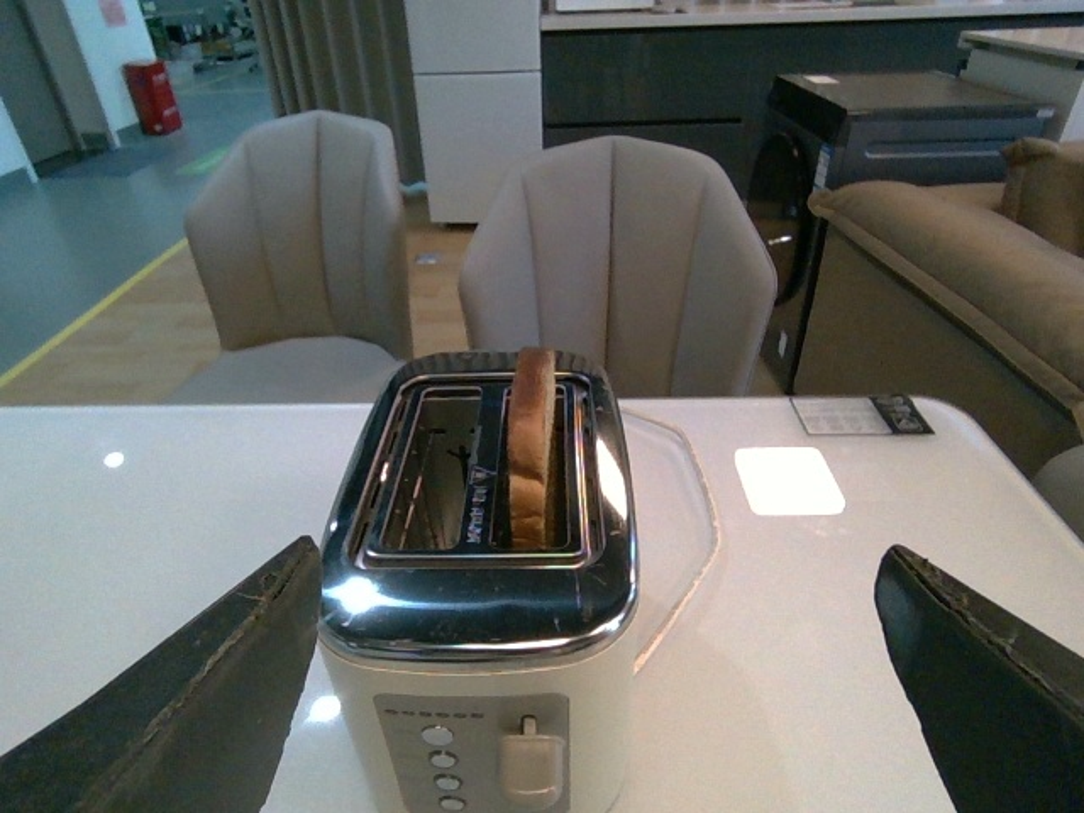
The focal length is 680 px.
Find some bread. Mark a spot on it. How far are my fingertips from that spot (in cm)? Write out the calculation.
Where the fingertips would meet: at (595, 566), depth ≈ 10.0 cm
Bread: at (537, 444), depth ≈ 33.6 cm
Forward = object depth - fingertip depth = 33.6 - 10.0 = 23.6 cm
Right of the fingertips ≈ -1.0 cm
Down from the fingertips ≈ -0.8 cm
Straight-line distance = √(forward² + right² + down²) = √(23.6² + (-1.0)² + (-0.8)²) = 23.6 cm
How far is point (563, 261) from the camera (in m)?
1.090
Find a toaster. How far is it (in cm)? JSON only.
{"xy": [483, 629], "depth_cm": 27.6}
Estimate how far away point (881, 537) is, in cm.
58.5
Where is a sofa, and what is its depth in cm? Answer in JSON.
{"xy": [949, 273], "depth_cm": 124.9}
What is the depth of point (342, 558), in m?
0.310
